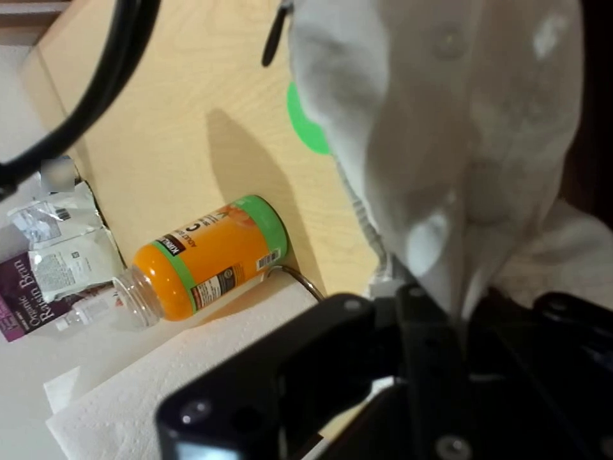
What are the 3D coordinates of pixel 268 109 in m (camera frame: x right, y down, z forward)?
(-0.037, -0.119, 0.467)

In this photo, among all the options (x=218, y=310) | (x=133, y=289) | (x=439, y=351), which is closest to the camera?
(x=439, y=351)

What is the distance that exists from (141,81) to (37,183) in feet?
2.29

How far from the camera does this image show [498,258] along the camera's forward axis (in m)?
0.13

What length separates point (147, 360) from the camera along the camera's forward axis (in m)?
0.49

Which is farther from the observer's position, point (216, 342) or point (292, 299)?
point (292, 299)

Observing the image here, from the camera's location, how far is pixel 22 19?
1.15 m

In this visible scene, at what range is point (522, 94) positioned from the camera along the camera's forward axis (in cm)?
12.6

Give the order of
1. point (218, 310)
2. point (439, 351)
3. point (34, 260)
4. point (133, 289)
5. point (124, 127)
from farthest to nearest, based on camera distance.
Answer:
point (34, 260) > point (124, 127) > point (218, 310) > point (133, 289) > point (439, 351)

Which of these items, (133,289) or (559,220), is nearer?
(559,220)

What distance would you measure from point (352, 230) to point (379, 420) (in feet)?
1.21

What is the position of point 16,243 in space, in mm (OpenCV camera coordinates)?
(-713, 34, 1218)

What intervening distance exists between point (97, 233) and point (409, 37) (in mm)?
1227

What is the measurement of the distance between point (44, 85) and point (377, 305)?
1170mm

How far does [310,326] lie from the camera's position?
0.369 feet

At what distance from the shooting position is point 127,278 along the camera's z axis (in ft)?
1.58

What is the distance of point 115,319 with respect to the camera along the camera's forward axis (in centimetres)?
136.8

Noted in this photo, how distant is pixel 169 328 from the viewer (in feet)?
1.75

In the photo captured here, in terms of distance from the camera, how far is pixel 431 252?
0.403 feet

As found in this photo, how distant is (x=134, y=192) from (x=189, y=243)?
0.50 m

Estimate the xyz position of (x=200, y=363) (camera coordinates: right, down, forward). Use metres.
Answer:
(-0.106, 0.134, 0.479)

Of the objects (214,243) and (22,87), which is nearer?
(214,243)

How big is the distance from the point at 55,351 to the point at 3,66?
2.388 ft
